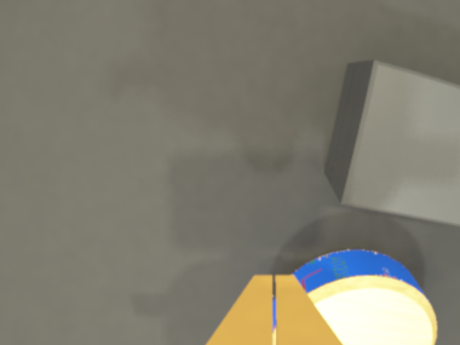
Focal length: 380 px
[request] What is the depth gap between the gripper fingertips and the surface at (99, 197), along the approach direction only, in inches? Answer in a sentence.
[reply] The gripper's remaining advance to be level with the surface at (99, 197) is 2 inches.
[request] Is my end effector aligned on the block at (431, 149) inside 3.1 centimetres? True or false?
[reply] False.
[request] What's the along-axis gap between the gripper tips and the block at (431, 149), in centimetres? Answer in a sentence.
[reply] Projected onto the approach axis, the distance from the fingertips to the block at (431, 149) comes to 1 centimetre.
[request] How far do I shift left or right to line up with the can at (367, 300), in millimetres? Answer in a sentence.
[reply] The left/right gap between the gripper fingers and the can at (367, 300) measures 41 millimetres right.
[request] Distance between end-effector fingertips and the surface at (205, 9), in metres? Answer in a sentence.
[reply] Distance from the claw tips to the surface at (205, 9) is estimated at 0.12 metres.
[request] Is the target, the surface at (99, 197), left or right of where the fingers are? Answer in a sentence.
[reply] The surface at (99, 197) lies to the gripper's left.
